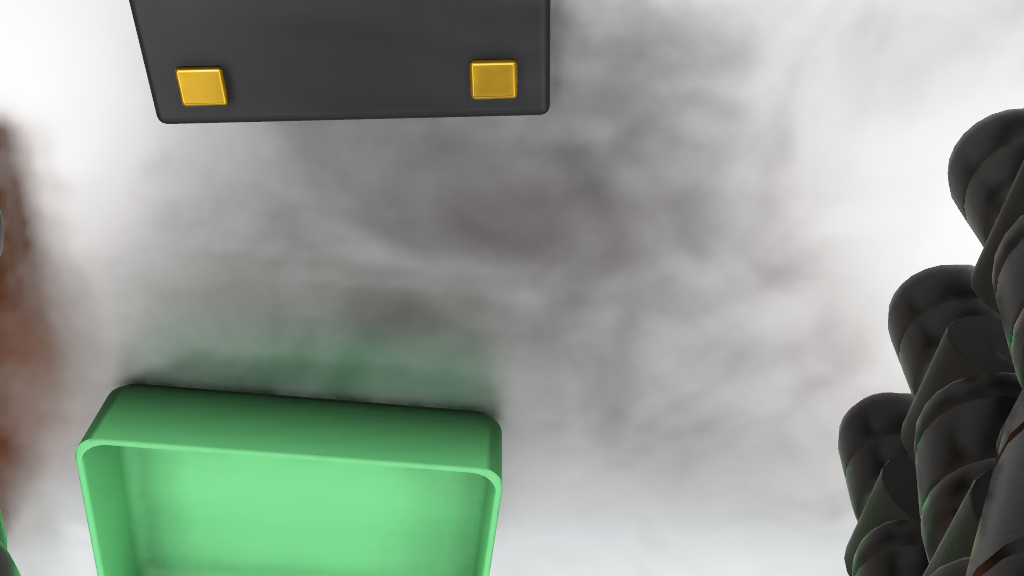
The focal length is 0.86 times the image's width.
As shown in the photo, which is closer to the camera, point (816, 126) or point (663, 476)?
point (816, 126)

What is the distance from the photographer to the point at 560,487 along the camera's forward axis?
1.197ft

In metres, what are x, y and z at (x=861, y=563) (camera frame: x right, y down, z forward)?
(0.059, 0.046, 0.148)

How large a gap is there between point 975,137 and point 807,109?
0.460ft

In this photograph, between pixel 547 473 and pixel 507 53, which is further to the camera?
pixel 547 473

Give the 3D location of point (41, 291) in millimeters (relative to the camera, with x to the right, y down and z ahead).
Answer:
(-166, 1, 311)

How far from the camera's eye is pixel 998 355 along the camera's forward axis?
0.442ft

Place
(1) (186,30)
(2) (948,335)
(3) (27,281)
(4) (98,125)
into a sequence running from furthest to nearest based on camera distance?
(3) (27,281)
(4) (98,125)
(1) (186,30)
(2) (948,335)

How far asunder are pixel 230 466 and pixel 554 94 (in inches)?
7.78

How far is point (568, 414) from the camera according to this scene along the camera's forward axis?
13.56 inches

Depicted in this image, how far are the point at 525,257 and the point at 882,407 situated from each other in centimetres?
15.3

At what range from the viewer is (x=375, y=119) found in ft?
0.92

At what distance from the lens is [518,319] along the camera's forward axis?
32.1cm

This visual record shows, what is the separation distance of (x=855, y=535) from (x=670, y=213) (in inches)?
6.11

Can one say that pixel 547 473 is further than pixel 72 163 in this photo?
Yes

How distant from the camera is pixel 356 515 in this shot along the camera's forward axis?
1.205 ft

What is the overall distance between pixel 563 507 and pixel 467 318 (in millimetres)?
103

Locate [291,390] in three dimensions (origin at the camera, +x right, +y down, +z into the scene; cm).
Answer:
(-8.4, 3.9, 33.6)

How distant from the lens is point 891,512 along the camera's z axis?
5.90 inches

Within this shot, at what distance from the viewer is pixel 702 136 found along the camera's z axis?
0.28m

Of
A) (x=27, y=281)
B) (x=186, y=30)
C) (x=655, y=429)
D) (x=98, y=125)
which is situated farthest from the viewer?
(x=655, y=429)

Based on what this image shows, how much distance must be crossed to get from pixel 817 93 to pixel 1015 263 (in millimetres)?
178

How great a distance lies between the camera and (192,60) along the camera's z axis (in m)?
0.26
